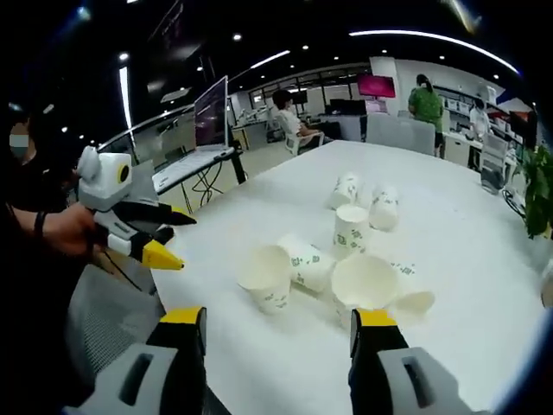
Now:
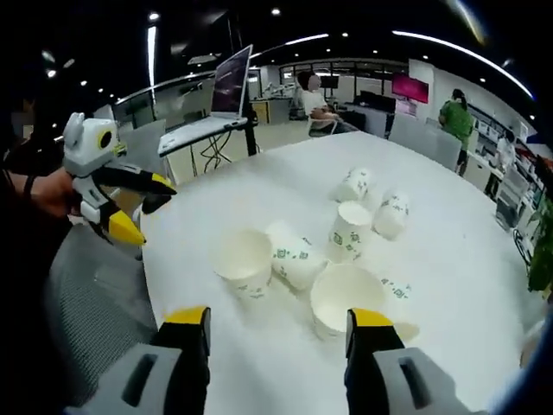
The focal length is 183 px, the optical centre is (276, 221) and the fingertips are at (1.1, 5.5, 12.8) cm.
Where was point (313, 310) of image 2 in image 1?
[340, 300]
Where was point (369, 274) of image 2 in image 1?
[378, 259]
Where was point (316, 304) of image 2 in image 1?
[341, 295]
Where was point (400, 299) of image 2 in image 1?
[409, 275]
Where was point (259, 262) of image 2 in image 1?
[279, 272]
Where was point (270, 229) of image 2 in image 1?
[281, 242]
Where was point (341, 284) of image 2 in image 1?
[357, 272]
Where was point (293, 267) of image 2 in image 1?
[308, 272]
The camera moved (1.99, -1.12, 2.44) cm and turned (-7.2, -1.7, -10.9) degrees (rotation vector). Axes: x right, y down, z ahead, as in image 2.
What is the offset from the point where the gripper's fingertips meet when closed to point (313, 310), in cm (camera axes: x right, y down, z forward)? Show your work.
Same point in image 1: (340, 300)
Lens distortion: significant, but it mostly cancels in the depth
Without the rotation = (340, 300) rotated by (7.2, 1.7, 10.9) degrees = (329, 285)
Disparity in y = 285 - 310 = -25 px
Pixels from centre = 285 - 221 = 64 px
Depth = (focal length · move down - pixels from centre · move ahead) / disparity = (183 · (-1.12) - 64 · 2.44) / (-25) = (-204.96 - 156.16) / (-25) = -361.12 / (-25) = 14.4 cm
Right of the camera ≈ 3.2 cm
Down from the camera ≈ 7.7 cm
From the fingertips = (right, down, depth) - fingertips = (3.2, 7.7, 14.4) - (1.1, 5.5, 12.8) = (2.1, 2.2, 1.6) cm
Between the fingers? no
